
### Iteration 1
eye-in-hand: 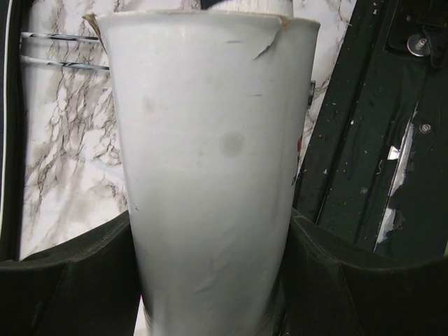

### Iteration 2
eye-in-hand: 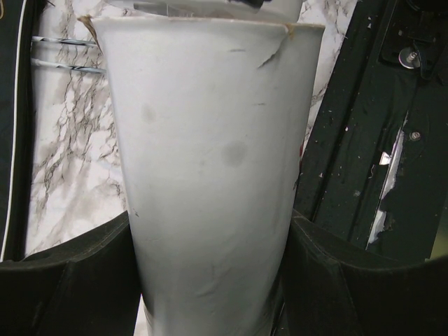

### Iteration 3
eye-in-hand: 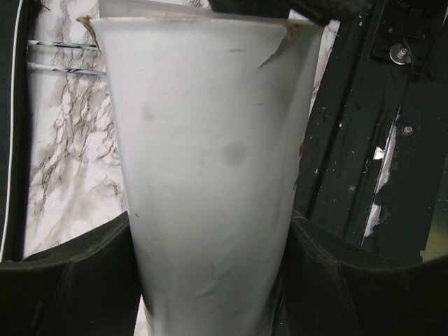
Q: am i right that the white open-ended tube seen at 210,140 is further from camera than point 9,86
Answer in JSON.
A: {"answer": false}
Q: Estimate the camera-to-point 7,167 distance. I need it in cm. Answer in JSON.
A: {"answer_cm": 35.6}
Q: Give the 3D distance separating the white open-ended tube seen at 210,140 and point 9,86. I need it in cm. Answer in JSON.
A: {"answer_cm": 44.1}
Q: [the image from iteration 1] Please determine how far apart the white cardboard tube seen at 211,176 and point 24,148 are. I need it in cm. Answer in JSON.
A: {"answer_cm": 39.9}
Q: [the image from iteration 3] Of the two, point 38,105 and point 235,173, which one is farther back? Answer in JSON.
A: {"answer": "point 38,105"}
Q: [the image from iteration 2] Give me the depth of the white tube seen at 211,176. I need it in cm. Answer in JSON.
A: {"answer_cm": 7.0}
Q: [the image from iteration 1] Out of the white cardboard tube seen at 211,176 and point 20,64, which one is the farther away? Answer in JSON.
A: {"answer": "point 20,64"}
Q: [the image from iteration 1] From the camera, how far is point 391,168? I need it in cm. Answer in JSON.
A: {"answer_cm": 29.6}
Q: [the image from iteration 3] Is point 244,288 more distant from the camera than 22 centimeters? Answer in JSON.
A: {"answer": false}
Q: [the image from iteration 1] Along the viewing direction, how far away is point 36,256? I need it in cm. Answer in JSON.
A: {"answer_cm": 7.4}
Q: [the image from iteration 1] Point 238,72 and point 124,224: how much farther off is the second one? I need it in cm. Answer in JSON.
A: {"answer_cm": 4.5}
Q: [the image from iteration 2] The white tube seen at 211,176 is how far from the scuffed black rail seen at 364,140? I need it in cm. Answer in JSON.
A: {"answer_cm": 30.9}
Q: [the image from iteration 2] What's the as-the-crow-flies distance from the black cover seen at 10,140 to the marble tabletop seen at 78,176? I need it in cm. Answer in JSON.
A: {"answer_cm": 10.1}
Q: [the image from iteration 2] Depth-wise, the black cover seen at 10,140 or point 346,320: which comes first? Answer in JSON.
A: {"answer": "point 346,320"}
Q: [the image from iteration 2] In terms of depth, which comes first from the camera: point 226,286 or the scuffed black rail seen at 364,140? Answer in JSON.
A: {"answer": "point 226,286"}
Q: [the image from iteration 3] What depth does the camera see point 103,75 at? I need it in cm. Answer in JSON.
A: {"answer_cm": 39.4}
